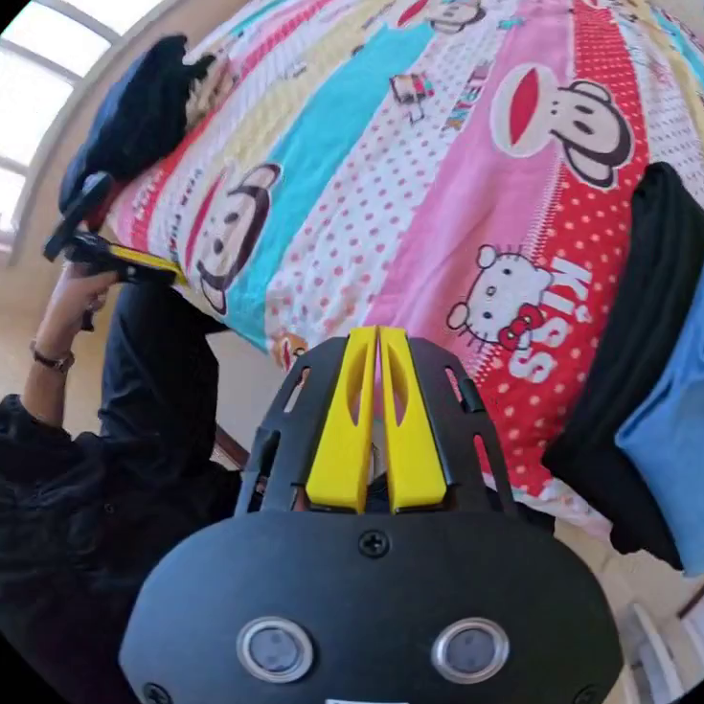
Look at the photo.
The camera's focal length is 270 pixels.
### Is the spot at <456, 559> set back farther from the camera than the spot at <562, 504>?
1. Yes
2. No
2

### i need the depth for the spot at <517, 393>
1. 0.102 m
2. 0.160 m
2

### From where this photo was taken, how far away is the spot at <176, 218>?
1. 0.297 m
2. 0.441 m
1

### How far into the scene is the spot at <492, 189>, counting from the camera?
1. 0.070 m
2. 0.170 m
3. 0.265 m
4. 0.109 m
2

